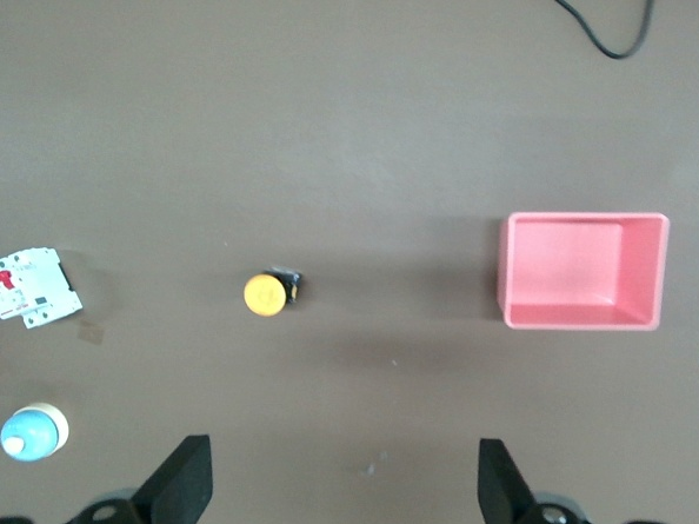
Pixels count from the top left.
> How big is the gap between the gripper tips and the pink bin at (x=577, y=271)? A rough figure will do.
40 cm
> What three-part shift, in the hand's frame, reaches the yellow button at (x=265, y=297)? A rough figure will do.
9 cm to the left, 2 cm up and 27 cm forward
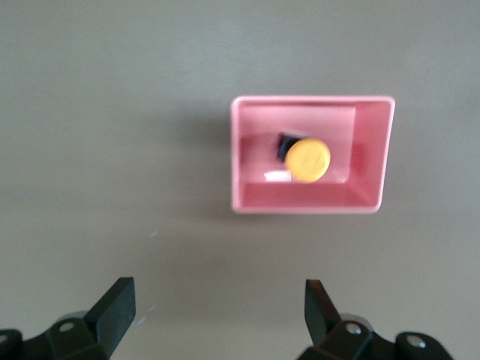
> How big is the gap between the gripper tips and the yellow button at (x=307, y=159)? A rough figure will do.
14 cm
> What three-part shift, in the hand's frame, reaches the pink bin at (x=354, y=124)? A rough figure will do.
14 cm to the right, 10 cm up and 18 cm forward
